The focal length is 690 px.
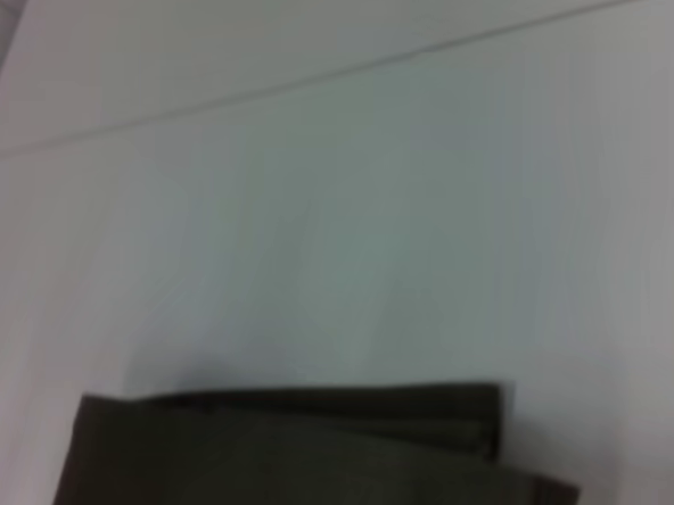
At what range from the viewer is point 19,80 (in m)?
0.737

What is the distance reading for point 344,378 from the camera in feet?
1.100

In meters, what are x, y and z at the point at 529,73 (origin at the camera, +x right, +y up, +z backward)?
(0.093, 0.086, -0.333)

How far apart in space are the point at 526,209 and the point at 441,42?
12.3cm

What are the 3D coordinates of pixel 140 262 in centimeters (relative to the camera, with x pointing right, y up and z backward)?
(-13.5, -0.7, -47.8)

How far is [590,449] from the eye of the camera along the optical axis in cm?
25.3

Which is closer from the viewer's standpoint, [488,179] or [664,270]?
[664,270]

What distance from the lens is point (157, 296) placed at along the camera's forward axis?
45.1 centimetres

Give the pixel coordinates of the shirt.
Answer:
[315,457]

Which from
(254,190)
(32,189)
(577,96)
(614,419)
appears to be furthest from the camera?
(32,189)

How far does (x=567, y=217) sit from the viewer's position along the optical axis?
29.3cm

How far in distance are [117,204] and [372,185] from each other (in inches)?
9.52

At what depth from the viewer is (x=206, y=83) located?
0.508m

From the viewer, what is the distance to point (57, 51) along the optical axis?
2.310ft

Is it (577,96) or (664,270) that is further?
(577,96)

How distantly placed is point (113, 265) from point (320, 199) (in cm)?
18.9

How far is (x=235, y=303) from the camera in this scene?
40.2 cm

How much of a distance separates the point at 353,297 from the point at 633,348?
5.43 inches
